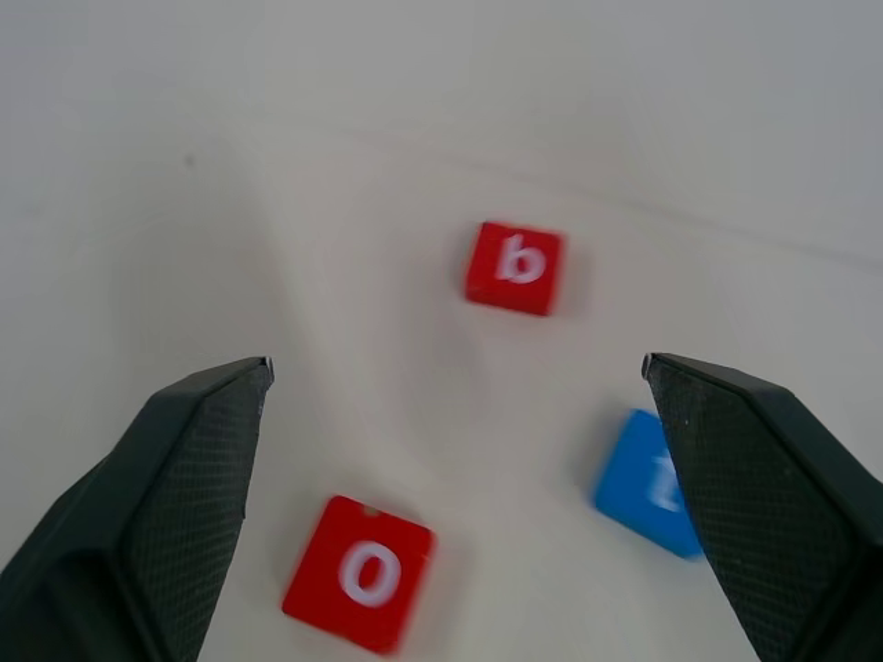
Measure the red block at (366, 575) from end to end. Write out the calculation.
Actual size ≈ 3.0 cm
Edge pixels: (306, 550), (414, 596)
Size in the image = sqrt((414 - 306)^2 + (596 - 550)^2) = 117 px
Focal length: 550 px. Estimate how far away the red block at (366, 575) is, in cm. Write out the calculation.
Depth = focal length * actual size / size in the image = 550 * 3.0 / 117 = 14.1 cm
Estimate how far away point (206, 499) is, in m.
0.073
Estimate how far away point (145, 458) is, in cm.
6.4
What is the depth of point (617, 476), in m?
0.148
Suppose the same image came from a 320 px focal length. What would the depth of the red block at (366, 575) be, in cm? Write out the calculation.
Depth = focal length * actual size / size in the image = 320 * 3.0 / 117 = 8.2 cm
